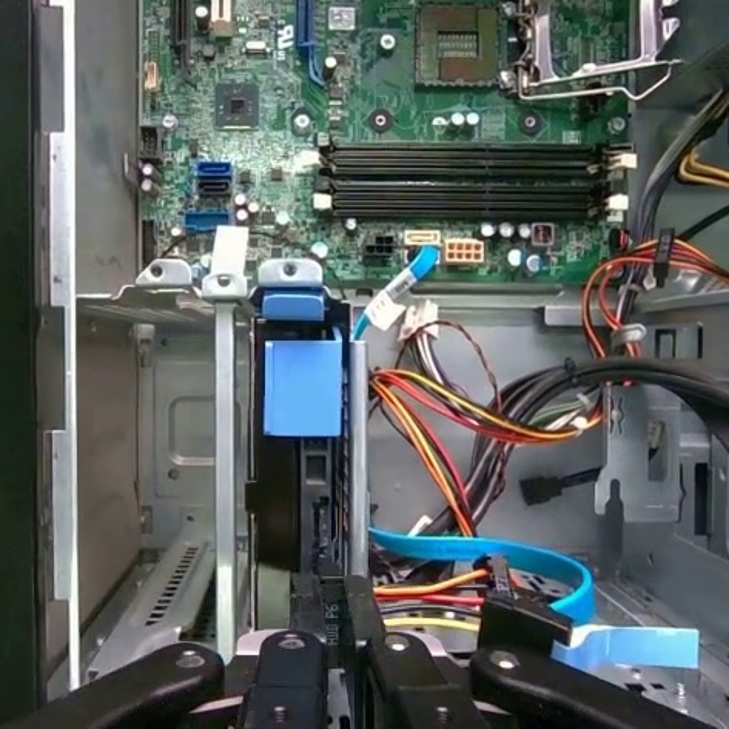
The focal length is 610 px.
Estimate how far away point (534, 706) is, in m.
0.096
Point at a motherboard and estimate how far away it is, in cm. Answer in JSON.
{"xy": [349, 124], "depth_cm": 30.3}
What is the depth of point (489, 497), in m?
0.254
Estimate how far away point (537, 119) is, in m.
0.303
